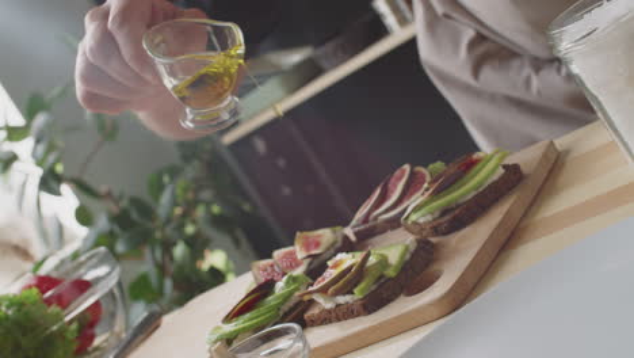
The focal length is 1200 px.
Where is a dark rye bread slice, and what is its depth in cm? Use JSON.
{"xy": [377, 293], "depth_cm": 90.1}
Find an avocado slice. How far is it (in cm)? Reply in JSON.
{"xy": [462, 187], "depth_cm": 97.5}
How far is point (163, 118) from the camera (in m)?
1.26
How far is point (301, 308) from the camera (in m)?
0.96
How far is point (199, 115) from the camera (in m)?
0.98
